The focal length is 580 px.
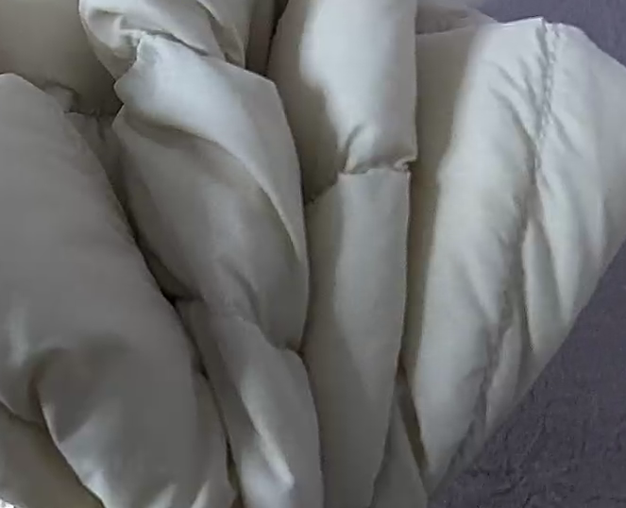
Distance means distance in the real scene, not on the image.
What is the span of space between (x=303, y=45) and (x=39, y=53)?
0.044 meters

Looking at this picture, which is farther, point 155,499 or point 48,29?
point 48,29

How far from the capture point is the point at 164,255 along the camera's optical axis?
2.88 inches

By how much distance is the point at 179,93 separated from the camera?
0.072 metres

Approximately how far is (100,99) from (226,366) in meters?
0.047

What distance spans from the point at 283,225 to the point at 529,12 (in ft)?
0.385

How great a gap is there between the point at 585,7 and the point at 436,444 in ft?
0.391

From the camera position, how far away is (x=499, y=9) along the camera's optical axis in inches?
6.03

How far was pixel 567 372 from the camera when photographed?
142 mm

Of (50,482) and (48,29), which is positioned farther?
(48,29)

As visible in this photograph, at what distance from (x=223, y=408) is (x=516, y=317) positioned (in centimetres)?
4.1

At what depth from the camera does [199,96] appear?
2.81 inches

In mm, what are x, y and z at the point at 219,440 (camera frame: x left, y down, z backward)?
(11, 23, -67)

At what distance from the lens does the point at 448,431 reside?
3.00 inches

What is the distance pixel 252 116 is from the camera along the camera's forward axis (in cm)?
7.1

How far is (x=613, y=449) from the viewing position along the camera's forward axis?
0.131 metres

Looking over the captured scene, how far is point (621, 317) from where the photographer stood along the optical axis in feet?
0.425

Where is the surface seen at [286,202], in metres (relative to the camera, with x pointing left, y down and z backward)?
(0.003, -0.006, -0.071)

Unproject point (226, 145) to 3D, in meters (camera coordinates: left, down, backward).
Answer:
(0.011, -0.014, -0.072)

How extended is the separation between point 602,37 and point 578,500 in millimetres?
122

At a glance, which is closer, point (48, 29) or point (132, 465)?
point (132, 465)
